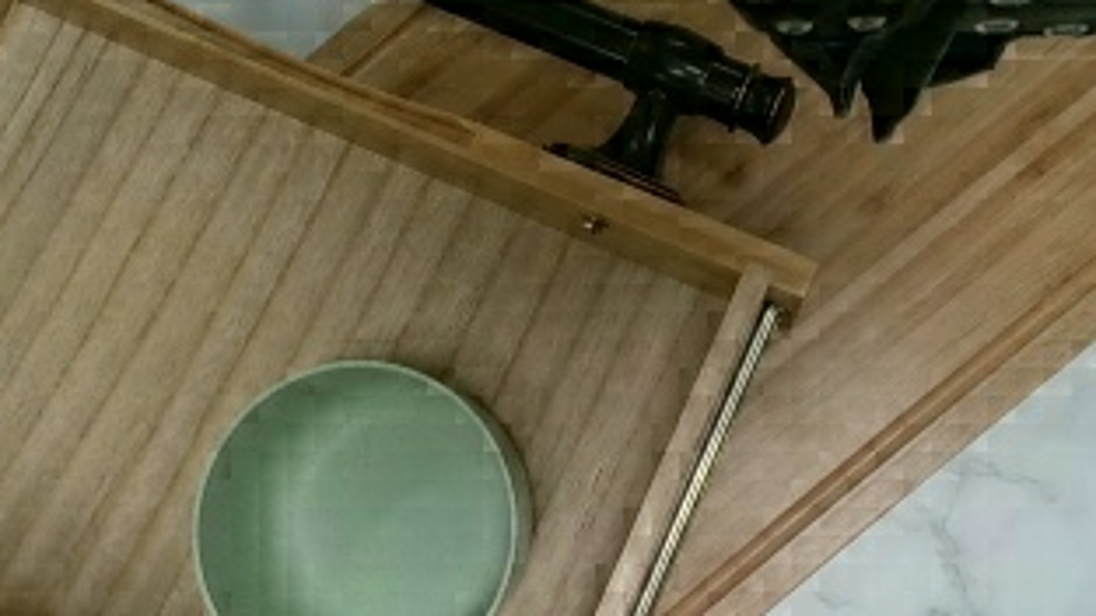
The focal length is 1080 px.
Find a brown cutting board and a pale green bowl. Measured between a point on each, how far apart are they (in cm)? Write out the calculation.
Brown cutting board: pixel (1017, 243), depth ≈ 42.6 cm
Pale green bowl: pixel (358, 526), depth ≈ 41.5 cm
Difference in the image plane ≈ 27.8 cm
Depth difference = 42.6 − 41.5 = 1.1 cm
Distance = √(difference in the image plane² + depth difference²) = √(27.8² + 1.1²) = 27.8 cm
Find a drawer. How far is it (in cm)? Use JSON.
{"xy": [106, 222], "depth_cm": 44.2}
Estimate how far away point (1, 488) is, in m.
0.433
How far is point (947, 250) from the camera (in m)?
0.428
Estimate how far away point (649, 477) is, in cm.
40.8
